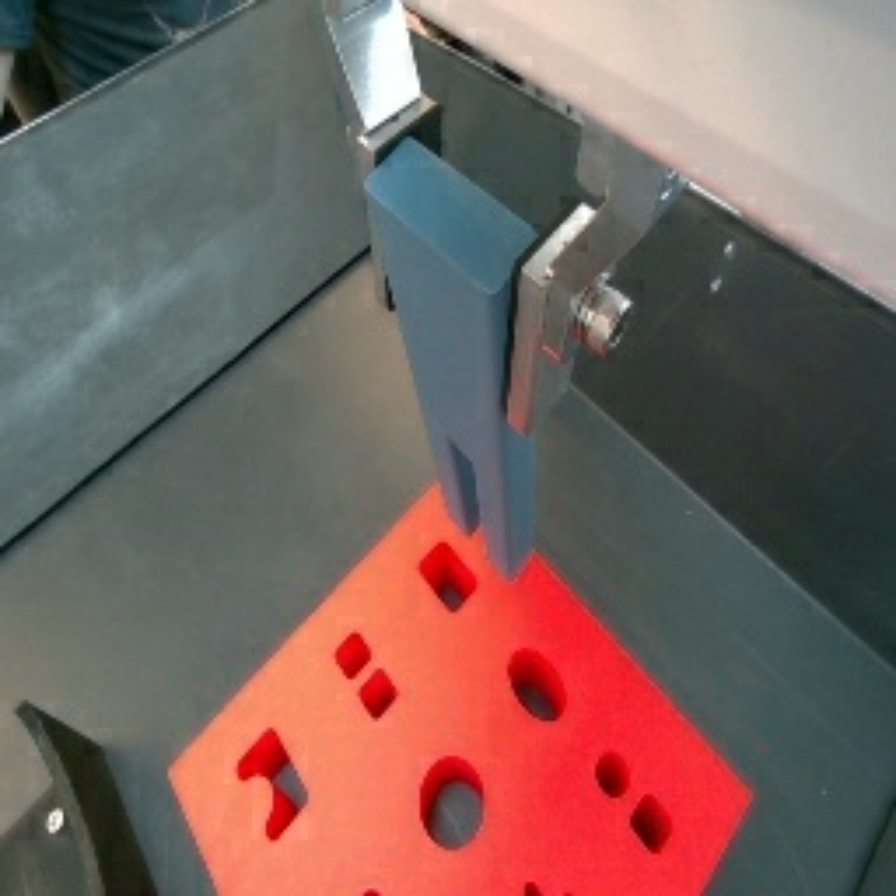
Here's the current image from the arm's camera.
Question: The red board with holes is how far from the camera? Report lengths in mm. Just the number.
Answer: 306

